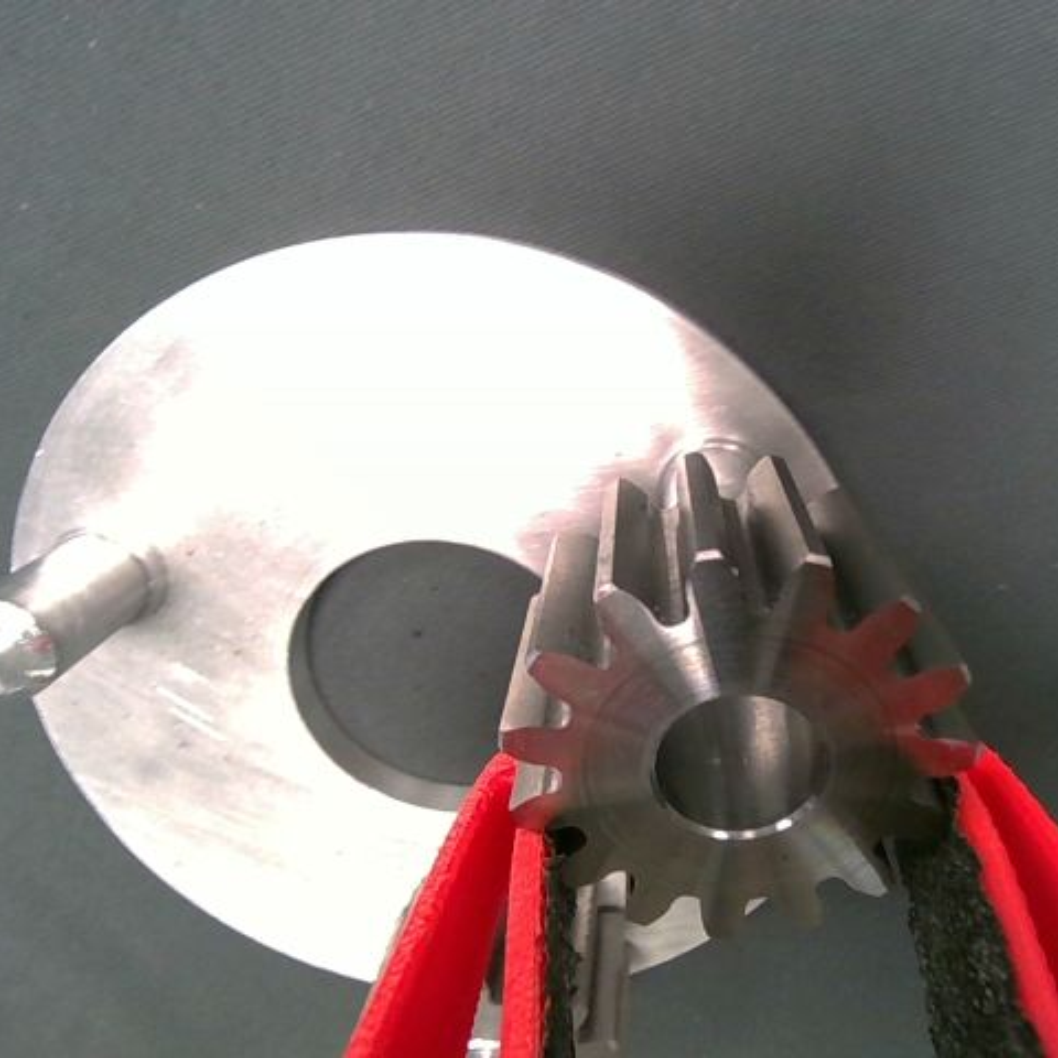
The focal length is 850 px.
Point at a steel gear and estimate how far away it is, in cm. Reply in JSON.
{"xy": [706, 640], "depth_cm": 7.0}
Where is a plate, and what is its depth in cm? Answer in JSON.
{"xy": [276, 422], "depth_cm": 12.2}
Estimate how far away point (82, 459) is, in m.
0.125
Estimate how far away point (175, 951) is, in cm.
17.1
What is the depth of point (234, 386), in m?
0.120
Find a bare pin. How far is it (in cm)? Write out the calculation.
Location: (56, 620)
Edge pixels: (22, 566), (80, 659)
Span in the image = √((80 - 22)² + (659 - 566)²) = 110 px
Real span ≈ 1.5 cm
Depth = focal length · real span / span in the image = 850 · 1.5 / 110 = 11.6 cm
